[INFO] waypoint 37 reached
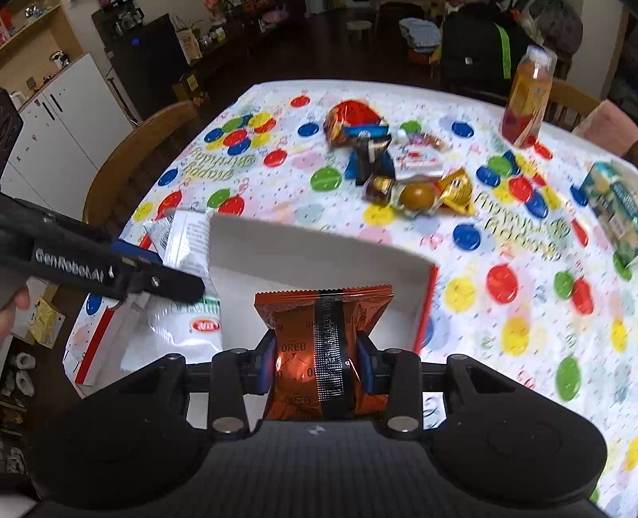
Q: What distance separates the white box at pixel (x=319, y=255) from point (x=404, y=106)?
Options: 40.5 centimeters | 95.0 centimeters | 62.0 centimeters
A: 40.5 centimeters
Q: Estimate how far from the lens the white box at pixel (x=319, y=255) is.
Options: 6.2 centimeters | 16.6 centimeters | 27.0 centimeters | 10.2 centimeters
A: 27.0 centimeters
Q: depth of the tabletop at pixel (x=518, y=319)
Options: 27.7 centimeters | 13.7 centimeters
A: 27.7 centimeters
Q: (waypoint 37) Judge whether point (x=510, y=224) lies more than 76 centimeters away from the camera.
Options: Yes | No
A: No
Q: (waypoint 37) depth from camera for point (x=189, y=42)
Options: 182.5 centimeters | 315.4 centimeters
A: 182.5 centimeters
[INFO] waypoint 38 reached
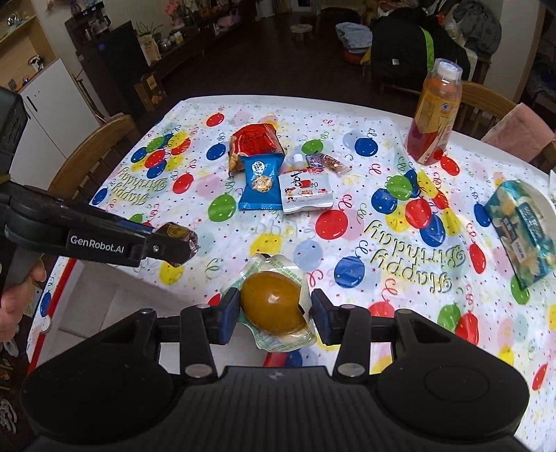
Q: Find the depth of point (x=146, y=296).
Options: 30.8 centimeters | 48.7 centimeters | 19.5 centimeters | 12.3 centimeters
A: 30.8 centimeters
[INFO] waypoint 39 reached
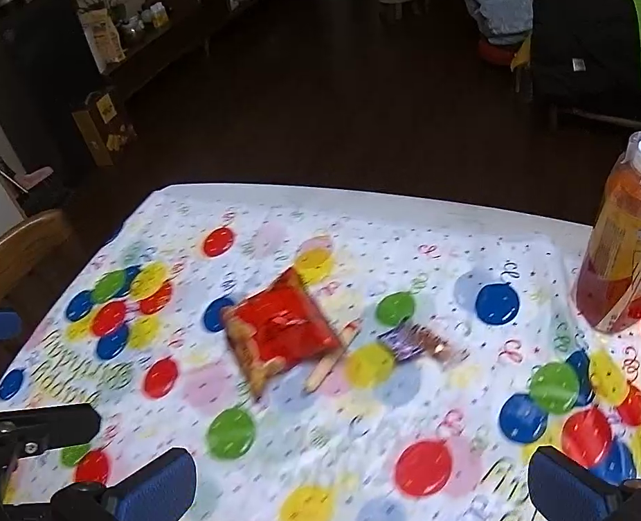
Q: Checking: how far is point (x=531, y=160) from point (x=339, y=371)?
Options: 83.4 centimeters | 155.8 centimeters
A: 155.8 centimeters
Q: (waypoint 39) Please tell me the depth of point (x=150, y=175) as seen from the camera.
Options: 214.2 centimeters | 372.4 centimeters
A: 214.2 centimeters
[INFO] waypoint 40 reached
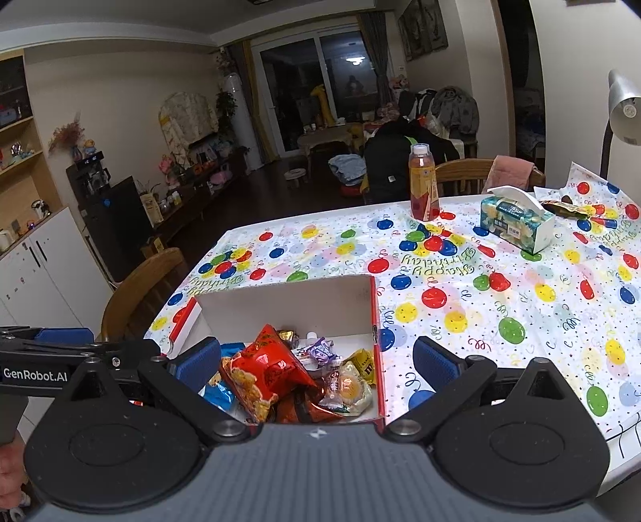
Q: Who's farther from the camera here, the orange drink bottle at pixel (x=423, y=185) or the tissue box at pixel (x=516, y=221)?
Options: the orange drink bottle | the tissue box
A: the orange drink bottle
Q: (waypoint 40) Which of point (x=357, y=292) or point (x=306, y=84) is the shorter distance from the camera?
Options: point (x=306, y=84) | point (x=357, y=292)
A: point (x=357, y=292)
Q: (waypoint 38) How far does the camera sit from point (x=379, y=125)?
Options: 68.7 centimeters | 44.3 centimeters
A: 44.3 centimeters
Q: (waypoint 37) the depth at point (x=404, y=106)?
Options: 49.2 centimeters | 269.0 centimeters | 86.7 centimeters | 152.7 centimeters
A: 49.2 centimeters
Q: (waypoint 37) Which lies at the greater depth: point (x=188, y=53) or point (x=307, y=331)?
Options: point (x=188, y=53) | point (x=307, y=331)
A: point (x=188, y=53)
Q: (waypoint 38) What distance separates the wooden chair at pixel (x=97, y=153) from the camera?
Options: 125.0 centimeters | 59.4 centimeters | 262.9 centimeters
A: 59.4 centimeters
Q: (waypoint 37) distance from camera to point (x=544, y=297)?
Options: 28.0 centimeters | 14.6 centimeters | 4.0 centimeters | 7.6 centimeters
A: 28.0 centimeters
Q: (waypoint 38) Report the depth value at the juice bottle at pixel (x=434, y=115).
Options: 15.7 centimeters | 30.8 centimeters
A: 30.8 centimeters
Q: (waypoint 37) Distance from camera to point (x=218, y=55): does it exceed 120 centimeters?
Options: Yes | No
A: Yes
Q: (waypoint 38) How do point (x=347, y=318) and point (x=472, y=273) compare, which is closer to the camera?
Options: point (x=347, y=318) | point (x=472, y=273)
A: point (x=347, y=318)
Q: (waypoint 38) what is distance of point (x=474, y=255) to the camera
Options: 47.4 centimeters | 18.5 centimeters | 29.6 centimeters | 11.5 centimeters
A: 29.6 centimeters
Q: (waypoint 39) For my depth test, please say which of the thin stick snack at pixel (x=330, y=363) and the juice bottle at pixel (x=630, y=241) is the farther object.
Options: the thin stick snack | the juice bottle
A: the thin stick snack
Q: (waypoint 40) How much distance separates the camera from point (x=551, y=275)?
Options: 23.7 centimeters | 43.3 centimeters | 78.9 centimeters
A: 43.3 centimeters
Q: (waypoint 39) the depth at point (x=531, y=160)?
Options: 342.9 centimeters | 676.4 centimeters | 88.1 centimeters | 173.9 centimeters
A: 173.9 centimeters
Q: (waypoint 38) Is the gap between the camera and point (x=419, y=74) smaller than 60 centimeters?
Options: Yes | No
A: No
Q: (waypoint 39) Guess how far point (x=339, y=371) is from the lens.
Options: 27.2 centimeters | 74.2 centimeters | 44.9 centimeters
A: 44.9 centimeters
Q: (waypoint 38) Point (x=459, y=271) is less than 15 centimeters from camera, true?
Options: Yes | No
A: No
